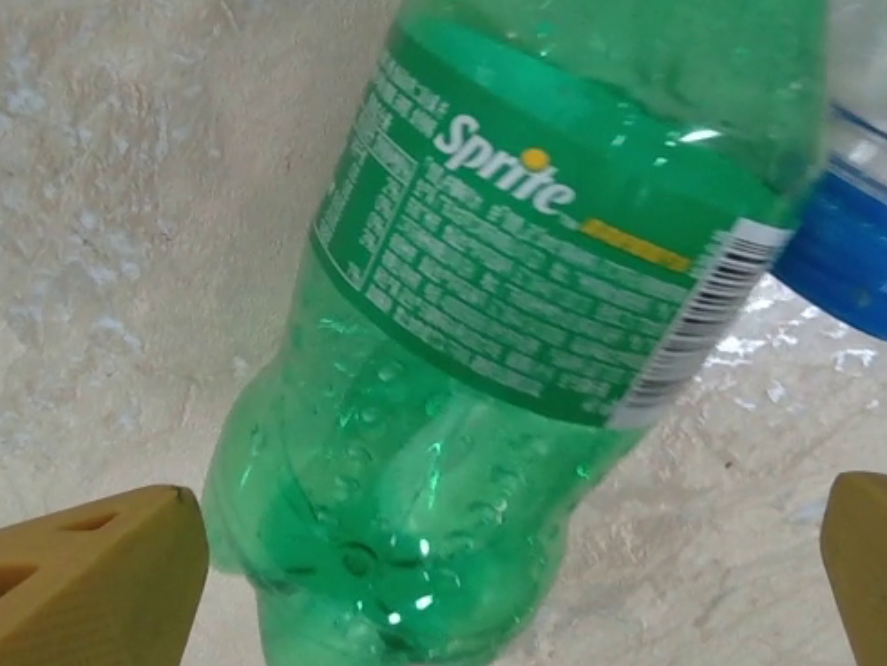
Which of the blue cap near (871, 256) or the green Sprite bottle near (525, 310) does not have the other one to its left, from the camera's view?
The green Sprite bottle
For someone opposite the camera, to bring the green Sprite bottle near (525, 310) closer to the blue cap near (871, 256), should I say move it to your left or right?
Left
